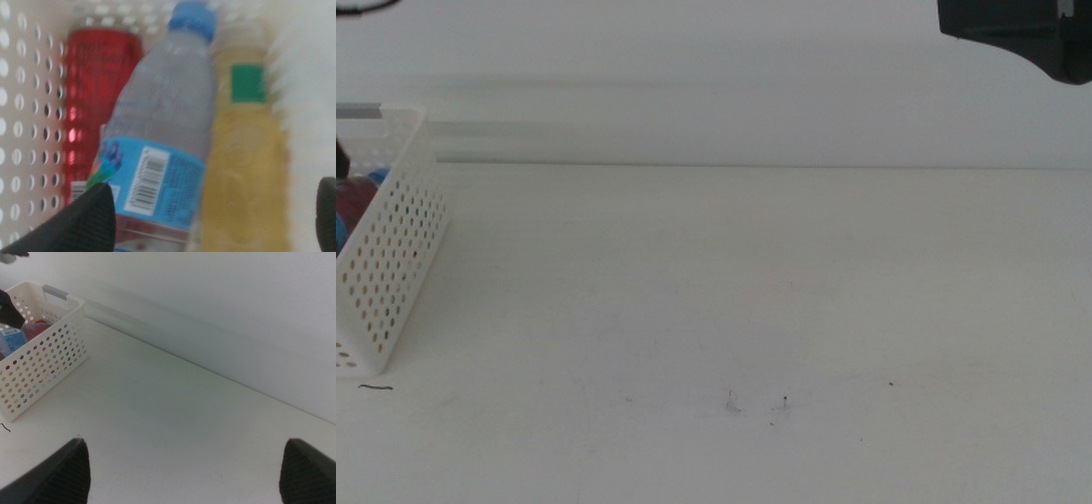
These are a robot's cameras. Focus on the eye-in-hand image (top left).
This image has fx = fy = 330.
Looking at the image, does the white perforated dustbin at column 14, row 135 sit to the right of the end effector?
No
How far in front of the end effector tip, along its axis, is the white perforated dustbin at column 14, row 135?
3.5 in
